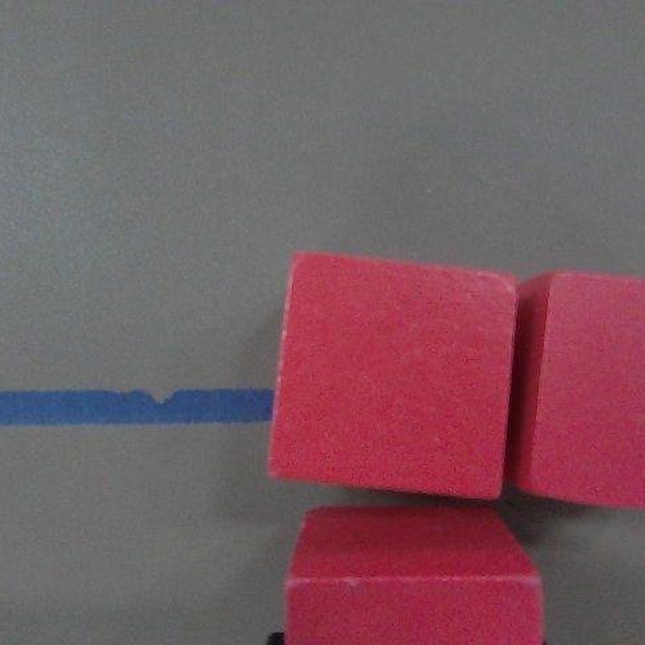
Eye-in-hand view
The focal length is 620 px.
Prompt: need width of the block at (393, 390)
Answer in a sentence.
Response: A grasp on the block at (393, 390) requires a jaw opening of about 50 mm.

